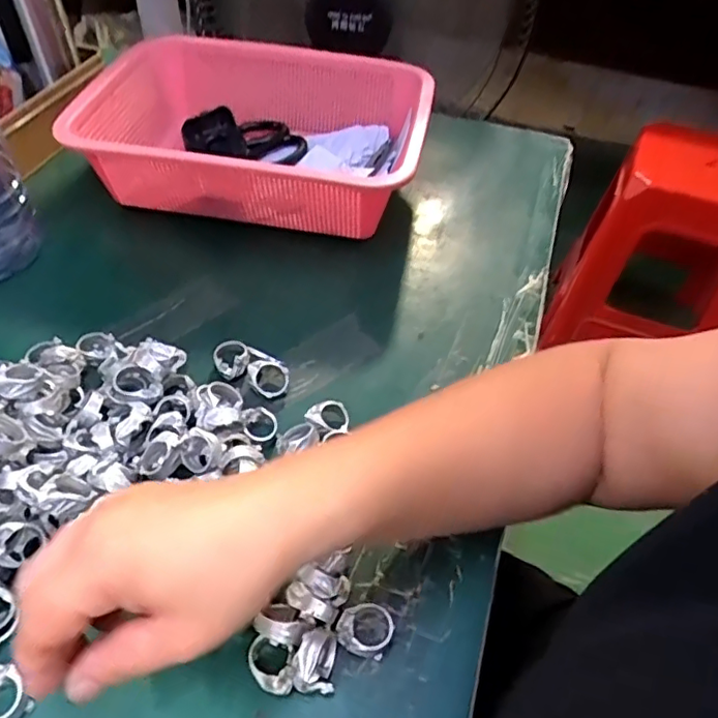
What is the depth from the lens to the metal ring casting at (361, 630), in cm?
31.5
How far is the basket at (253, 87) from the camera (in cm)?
56.1
